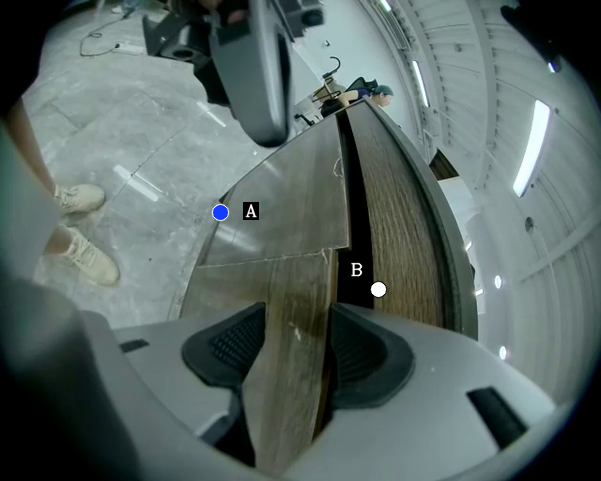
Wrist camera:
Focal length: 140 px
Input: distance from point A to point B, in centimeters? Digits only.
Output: 58.4
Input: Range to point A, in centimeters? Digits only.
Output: 52.6
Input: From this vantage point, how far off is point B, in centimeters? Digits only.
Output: 9.3
